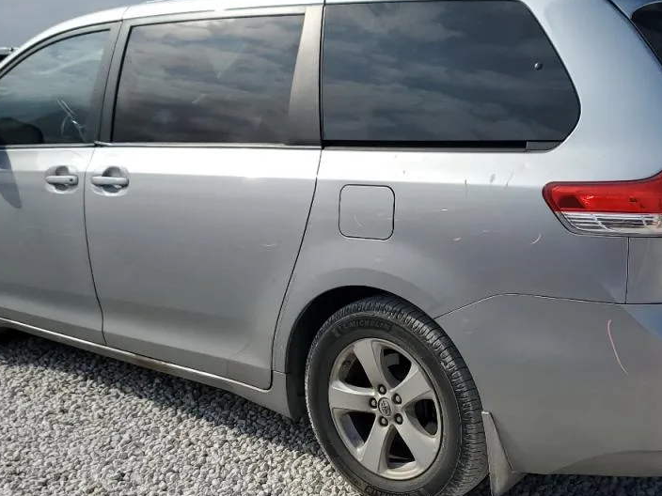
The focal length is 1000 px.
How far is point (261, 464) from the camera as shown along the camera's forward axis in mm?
3950

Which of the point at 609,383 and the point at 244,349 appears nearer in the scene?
the point at 609,383

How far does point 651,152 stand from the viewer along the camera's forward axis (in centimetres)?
275

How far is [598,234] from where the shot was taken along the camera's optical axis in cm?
279

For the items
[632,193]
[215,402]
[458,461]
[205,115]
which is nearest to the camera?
[632,193]

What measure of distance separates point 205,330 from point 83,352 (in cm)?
170

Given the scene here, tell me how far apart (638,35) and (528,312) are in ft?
2.87

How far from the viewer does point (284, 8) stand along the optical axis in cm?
371

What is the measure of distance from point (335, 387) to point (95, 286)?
52.9 inches

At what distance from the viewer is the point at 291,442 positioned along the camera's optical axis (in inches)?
163

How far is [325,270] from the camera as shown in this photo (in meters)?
3.38

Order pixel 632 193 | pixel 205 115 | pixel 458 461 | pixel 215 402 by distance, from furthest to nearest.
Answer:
pixel 215 402 > pixel 205 115 > pixel 458 461 > pixel 632 193

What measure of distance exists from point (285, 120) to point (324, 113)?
0.18 meters

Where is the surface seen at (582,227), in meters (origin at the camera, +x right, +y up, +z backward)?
(0.71, 0.06, -2.81)

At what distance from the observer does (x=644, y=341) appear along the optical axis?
277cm

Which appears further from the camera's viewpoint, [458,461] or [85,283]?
[85,283]

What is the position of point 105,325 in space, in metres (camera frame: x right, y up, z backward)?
(-0.98, -0.34, -4.37)

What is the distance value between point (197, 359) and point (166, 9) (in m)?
1.45

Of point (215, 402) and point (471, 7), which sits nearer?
point (471, 7)

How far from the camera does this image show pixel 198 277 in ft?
12.6

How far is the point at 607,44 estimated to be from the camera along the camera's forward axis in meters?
2.91

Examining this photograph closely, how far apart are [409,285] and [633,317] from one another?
70cm

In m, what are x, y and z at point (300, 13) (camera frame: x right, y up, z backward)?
(-0.11, 0.86, -3.65)
